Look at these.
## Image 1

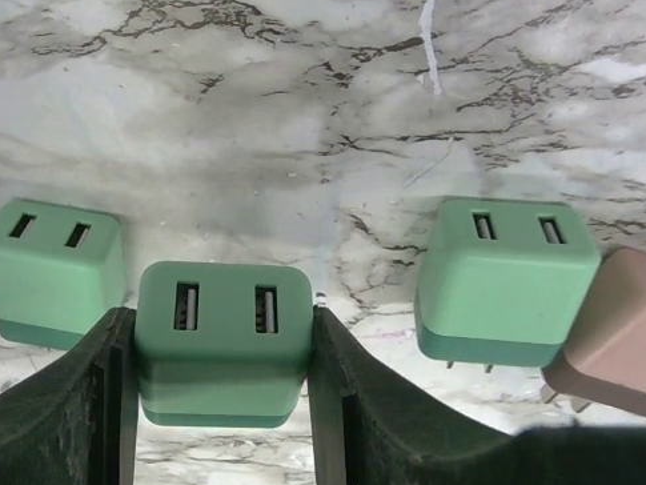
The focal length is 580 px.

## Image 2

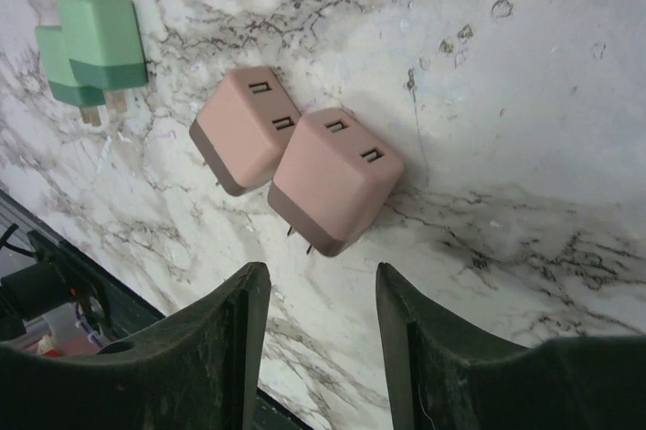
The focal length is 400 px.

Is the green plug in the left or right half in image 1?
left

